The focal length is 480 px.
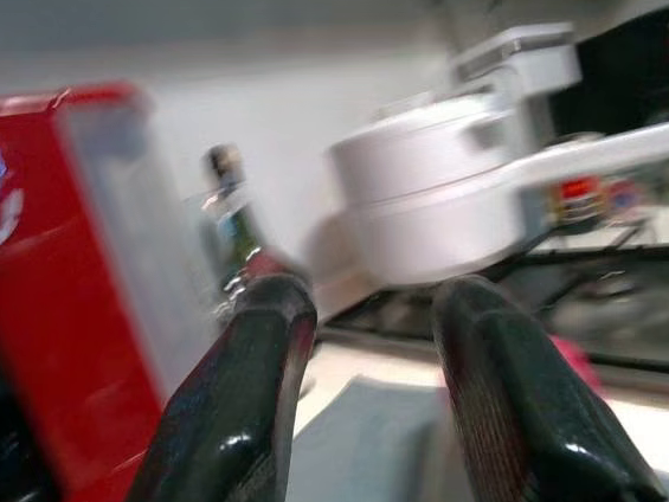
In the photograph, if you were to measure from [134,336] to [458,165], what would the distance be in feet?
1.048

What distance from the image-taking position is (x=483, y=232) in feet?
1.537

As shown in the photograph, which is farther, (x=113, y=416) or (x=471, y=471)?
(x=113, y=416)

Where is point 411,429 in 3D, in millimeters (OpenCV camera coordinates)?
(50, 116, 312)

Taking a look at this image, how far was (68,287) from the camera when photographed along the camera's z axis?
27.1 centimetres

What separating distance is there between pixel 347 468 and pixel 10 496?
19.7 cm

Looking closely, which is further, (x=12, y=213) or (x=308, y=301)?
(x=12, y=213)

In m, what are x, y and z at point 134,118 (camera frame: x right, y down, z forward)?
(-0.131, -0.086, 0.312)

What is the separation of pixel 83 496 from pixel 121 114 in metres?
0.230

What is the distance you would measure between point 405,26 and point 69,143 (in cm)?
68.0

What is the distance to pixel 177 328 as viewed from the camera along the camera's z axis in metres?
0.311

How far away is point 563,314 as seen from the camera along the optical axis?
40.1cm

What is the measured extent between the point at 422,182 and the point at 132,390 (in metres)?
0.305

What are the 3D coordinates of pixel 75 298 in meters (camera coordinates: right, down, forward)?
(-0.148, 0.027, 0.273)

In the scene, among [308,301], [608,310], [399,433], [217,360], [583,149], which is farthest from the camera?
[583,149]

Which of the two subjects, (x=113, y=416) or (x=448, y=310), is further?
(x=113, y=416)

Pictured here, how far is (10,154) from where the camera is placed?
25.6 cm

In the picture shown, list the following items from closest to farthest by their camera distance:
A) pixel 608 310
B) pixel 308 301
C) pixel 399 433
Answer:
pixel 308 301 → pixel 399 433 → pixel 608 310

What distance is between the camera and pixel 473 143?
1.500 feet

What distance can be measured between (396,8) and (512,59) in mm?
211

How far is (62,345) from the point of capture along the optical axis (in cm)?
26.9

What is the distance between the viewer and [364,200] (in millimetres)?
500

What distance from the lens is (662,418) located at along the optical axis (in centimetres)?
26.2
